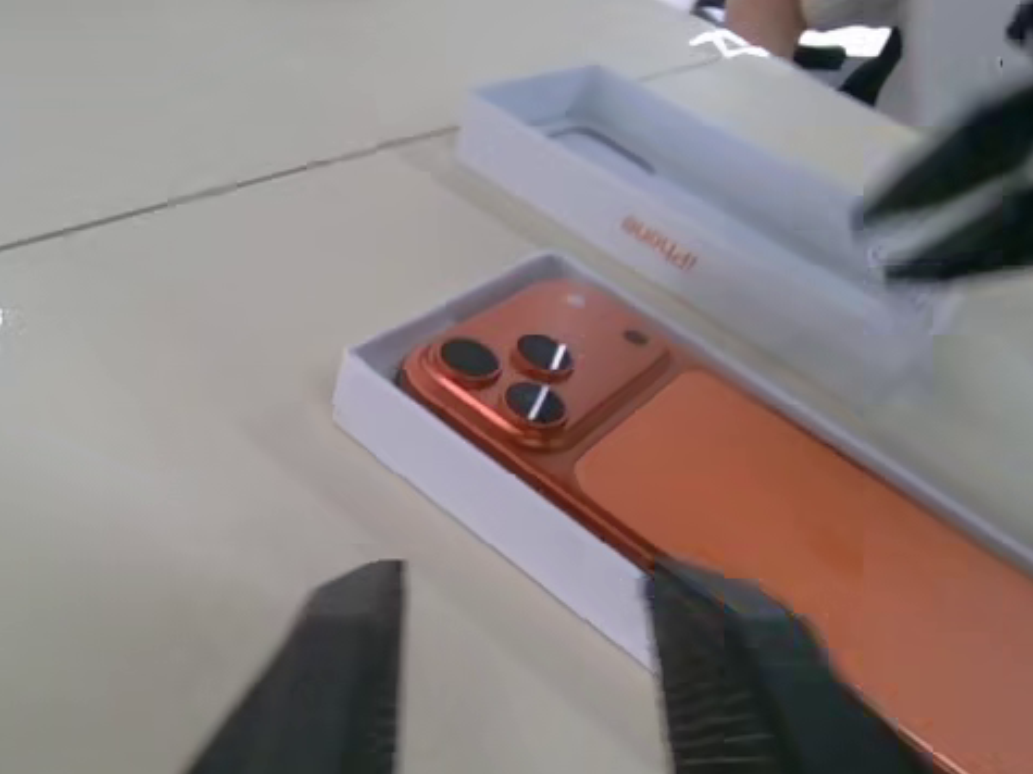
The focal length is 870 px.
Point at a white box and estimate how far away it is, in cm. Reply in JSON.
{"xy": [786, 238], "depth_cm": 35.5}
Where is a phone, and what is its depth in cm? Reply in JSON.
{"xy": [559, 379], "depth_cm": 20.1}
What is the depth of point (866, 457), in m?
0.219
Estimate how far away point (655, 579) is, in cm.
10.4
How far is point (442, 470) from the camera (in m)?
0.190
